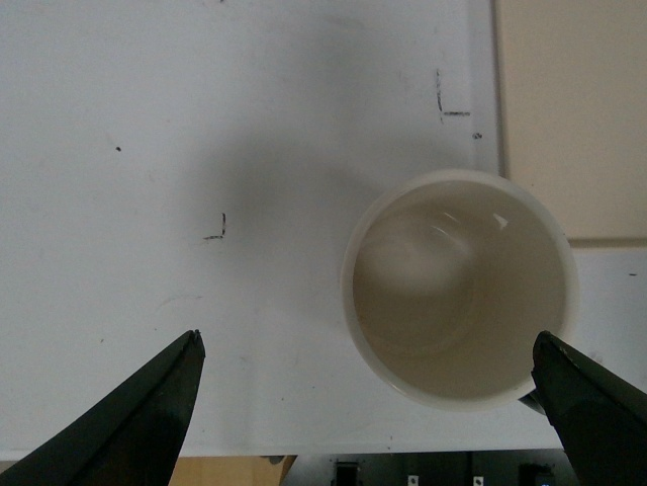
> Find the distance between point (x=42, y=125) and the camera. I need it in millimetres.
238 mm
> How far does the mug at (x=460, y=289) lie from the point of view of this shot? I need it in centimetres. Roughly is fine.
24 cm
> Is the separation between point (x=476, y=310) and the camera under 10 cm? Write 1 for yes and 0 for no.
0
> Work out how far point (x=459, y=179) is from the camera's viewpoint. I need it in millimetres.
159 mm
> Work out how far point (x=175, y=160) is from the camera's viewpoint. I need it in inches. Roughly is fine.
9 in
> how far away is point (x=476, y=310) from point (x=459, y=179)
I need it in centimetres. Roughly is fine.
10 cm
